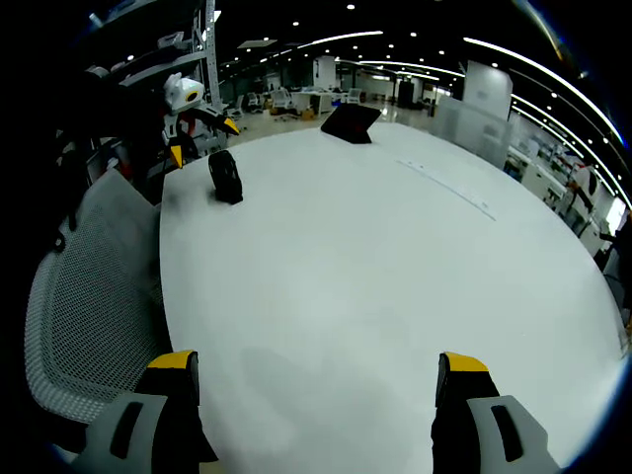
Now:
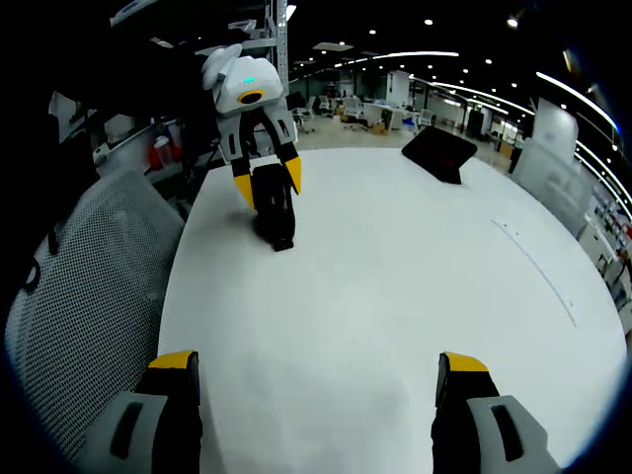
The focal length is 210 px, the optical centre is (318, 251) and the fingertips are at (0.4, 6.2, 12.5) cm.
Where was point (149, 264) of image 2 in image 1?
[139, 256]
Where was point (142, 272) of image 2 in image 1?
[135, 262]
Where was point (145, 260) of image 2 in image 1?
[136, 252]
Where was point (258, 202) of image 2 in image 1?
[215, 175]
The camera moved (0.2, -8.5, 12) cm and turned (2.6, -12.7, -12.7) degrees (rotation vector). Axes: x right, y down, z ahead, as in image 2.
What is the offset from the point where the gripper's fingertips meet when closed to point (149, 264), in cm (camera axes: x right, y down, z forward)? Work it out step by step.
Match in image 1: (139, 256)
Lens distortion: too large to triangulate
Depth by eye ≈ 21.9 cm
Right of the camera ≈ -23.2 cm
Down from the camera ≈ 1.8 cm
From the fingertips = (right, down, depth) - fingertips = (-23.2, 1.8, 21.9) - (0.4, 6.2, 12.5) = (-23.6, -4.4, 9.4) cm
Between the fingers? no
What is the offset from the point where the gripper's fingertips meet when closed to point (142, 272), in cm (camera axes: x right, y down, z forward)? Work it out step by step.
Match in image 1: (135, 262)
Lens distortion: too large to triangulate
Depth by eye ≈ 20.2 cm
Right of the camera ≈ -23.0 cm
Down from the camera ≈ 2.7 cm
From the fingertips = (right, down, depth) - fingertips = (-23.0, 2.7, 20.2) - (0.4, 6.2, 12.5) = (-23.4, -3.5, 7.7) cm
Between the fingers? no
